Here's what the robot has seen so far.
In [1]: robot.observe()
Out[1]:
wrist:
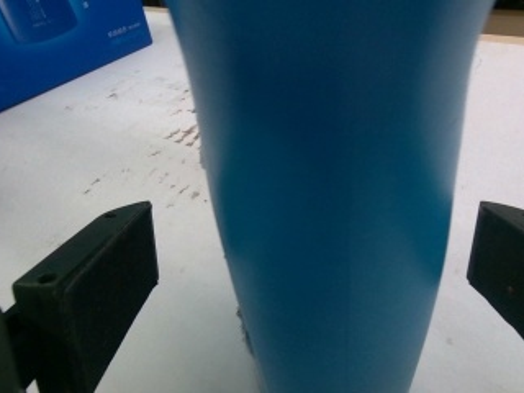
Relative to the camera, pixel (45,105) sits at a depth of 35.4 centimetres.
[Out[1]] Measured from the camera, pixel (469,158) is 21.6 centimetres away.
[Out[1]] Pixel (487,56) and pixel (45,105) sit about 42.7 centimetres from each other.
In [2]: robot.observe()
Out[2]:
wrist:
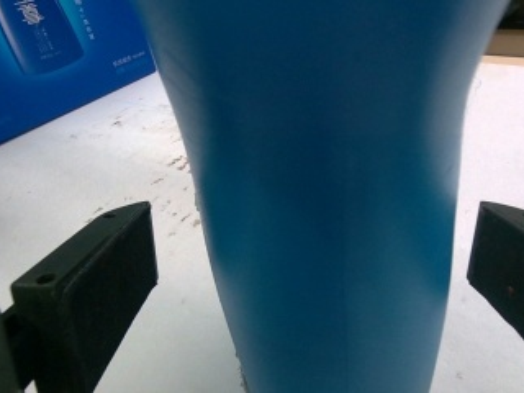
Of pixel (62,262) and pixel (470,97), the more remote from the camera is pixel (470,97).
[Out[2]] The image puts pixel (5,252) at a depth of 22.5 centimetres.
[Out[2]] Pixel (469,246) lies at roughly 17.5 centimetres from the camera.
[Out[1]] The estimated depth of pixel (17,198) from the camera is 24.3 centimetres.
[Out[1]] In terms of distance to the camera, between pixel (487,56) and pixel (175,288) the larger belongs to pixel (487,56).
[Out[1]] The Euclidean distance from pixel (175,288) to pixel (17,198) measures 14.8 centimetres.
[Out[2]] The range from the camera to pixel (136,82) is 45.5 centimetres.
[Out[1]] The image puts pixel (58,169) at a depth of 26.4 centimetres.
